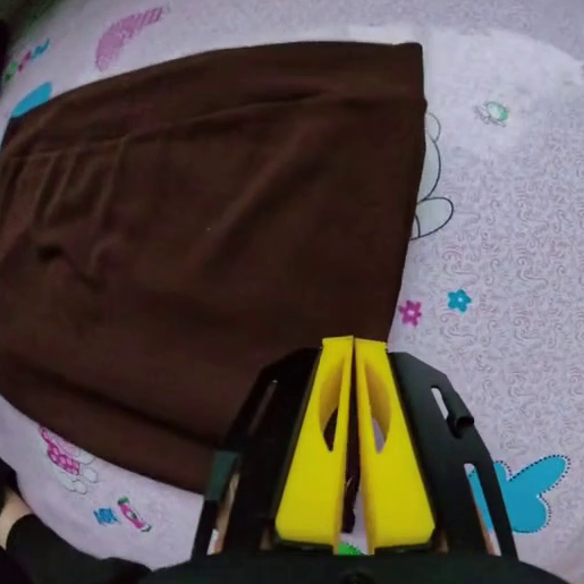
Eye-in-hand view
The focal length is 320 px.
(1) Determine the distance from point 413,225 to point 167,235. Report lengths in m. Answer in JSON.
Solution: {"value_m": 0.177}
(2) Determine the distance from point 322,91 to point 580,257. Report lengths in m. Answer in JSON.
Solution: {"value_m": 0.215}
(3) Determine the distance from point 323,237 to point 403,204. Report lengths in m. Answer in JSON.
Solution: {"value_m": 0.055}
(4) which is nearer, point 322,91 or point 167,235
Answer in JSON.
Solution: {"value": "point 322,91"}
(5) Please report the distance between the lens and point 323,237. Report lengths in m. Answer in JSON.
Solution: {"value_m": 0.205}
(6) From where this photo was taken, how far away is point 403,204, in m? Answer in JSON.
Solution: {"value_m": 0.191}
